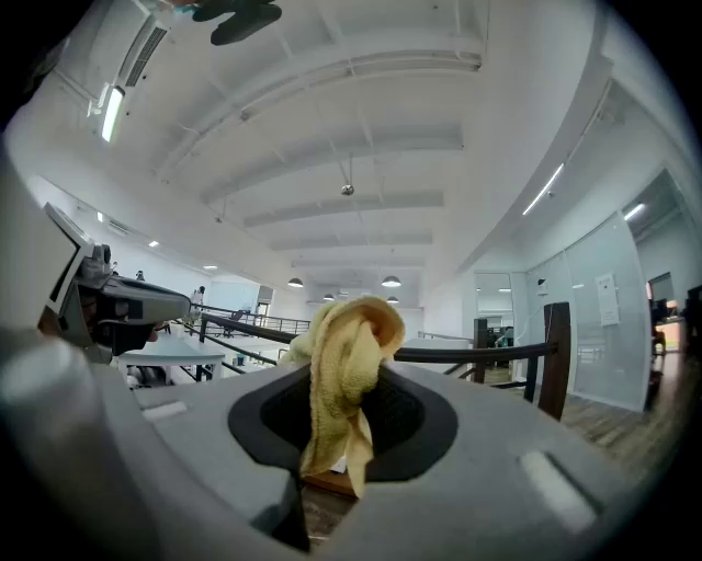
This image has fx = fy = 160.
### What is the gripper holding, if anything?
The gripper is holding a crumpled yellow cloth.

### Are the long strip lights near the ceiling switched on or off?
The strip lights are switched on.

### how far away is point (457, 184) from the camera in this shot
2.2 m

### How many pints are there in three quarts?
There are six pints in three quarts.

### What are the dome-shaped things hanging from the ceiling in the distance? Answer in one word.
Lamps

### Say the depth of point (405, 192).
3.1 m

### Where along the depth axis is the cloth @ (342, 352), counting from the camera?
0.1 m

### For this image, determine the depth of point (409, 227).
4.1 m

